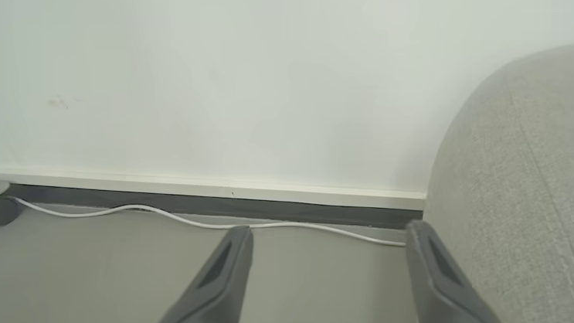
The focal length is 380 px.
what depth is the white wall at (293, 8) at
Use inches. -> Approximately 18.6 inches.
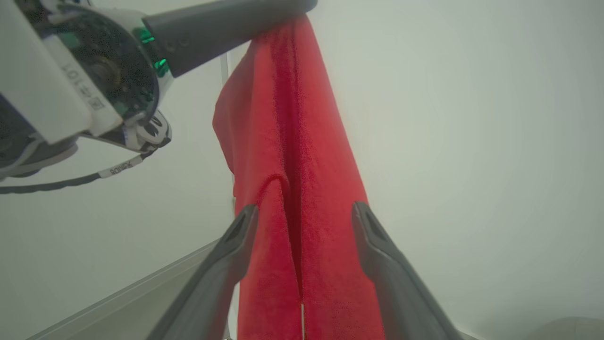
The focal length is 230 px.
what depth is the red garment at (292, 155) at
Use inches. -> Approximately 5.3 inches.
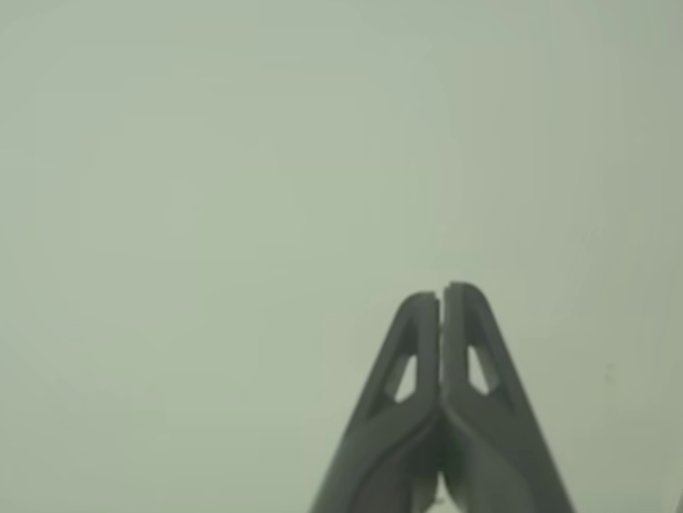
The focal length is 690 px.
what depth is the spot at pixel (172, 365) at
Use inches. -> Approximately 32.6 inches.
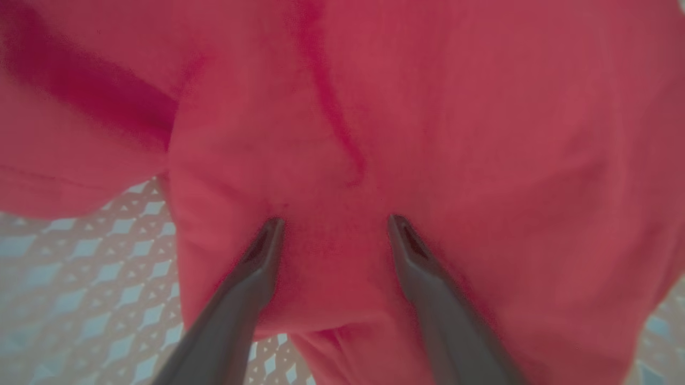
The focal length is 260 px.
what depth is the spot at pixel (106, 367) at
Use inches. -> Approximately 4.2 inches.
